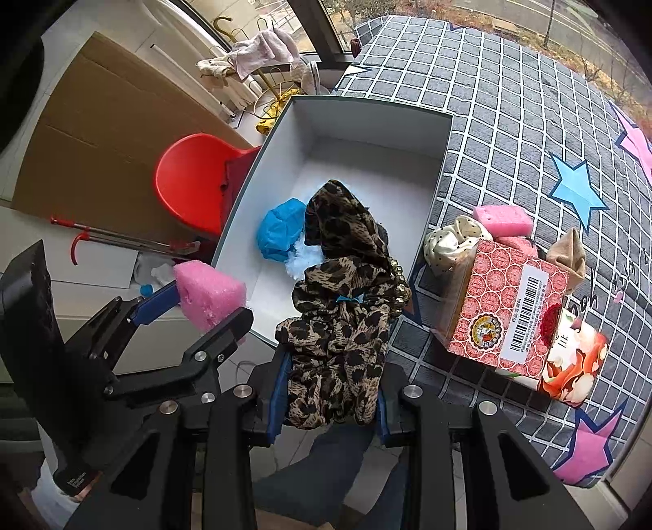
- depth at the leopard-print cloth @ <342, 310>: 10.3 cm
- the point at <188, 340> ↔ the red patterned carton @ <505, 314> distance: 127.2 cm
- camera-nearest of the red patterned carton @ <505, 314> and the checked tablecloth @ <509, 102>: the red patterned carton
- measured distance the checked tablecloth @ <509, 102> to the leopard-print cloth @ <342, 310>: 44.6 cm
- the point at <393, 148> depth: 31.2 cm
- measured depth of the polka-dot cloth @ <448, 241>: 23.0 cm
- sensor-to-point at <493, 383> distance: 24.4 cm
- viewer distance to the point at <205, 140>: 60.7 cm
